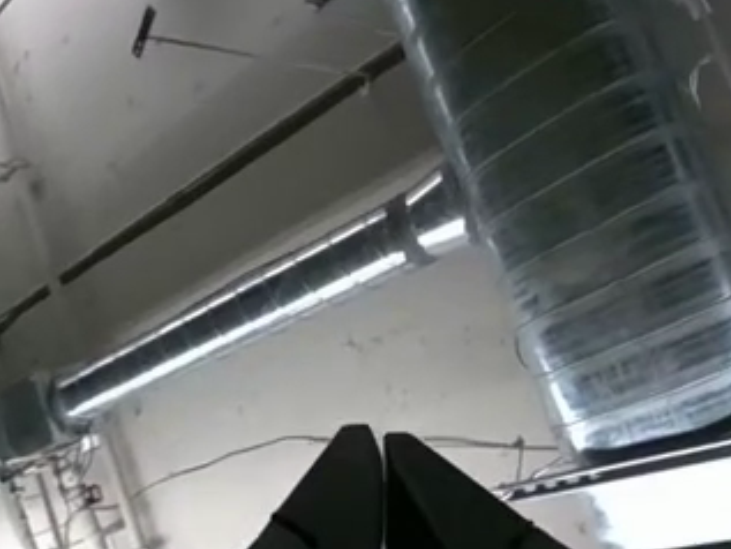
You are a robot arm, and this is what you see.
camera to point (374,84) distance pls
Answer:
243.2 cm
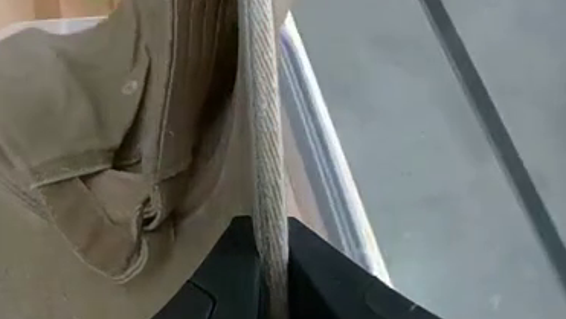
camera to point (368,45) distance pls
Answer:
165.3 cm
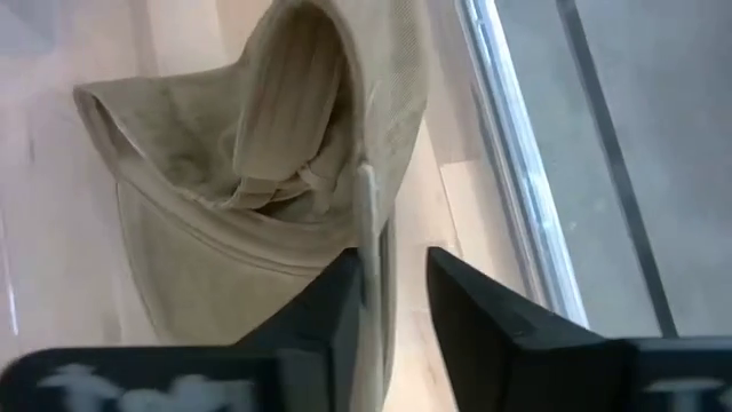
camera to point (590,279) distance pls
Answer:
123.6 cm
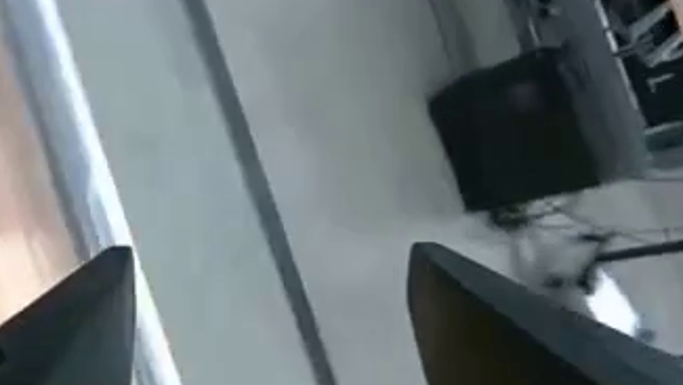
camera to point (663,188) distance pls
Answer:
340.2 cm
